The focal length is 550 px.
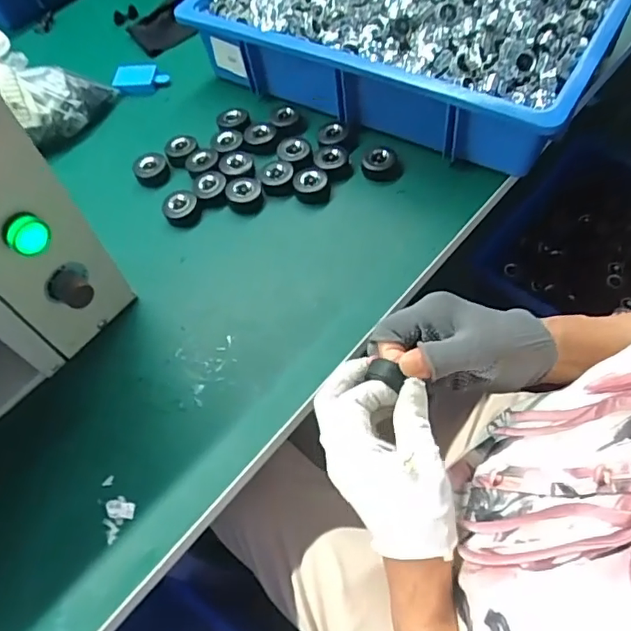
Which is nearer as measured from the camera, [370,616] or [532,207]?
[370,616]

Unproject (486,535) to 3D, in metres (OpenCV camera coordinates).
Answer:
(0.110, 0.142, 0.350)

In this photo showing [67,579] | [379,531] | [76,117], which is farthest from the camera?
[76,117]

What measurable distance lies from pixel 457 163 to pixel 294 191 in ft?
0.561

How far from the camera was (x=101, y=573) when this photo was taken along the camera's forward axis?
1.319 feet

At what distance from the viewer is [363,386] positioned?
39.1 centimetres

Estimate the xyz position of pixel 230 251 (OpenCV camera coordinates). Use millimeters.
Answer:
(-86, -65, 550)

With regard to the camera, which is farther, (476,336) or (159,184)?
(159,184)

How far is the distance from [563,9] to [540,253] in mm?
343

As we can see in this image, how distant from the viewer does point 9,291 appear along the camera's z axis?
1.359ft

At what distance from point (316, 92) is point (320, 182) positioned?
4.35 inches

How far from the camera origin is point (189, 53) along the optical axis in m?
0.691

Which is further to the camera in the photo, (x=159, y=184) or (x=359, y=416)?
(x=159, y=184)

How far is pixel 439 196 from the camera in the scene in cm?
55.6

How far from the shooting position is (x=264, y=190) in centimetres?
56.6

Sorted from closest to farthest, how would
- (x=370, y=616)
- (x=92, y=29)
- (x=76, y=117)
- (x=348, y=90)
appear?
(x=370, y=616) → (x=348, y=90) → (x=76, y=117) → (x=92, y=29)

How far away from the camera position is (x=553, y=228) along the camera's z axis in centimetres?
81.0

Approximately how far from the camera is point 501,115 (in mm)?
489

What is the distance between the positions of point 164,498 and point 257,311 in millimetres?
181

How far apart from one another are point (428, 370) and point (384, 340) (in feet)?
0.131

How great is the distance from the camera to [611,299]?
0.759 meters

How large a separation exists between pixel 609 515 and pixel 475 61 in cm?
44.0

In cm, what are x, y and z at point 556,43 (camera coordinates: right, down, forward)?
(23.3, -26.3, 52.6)
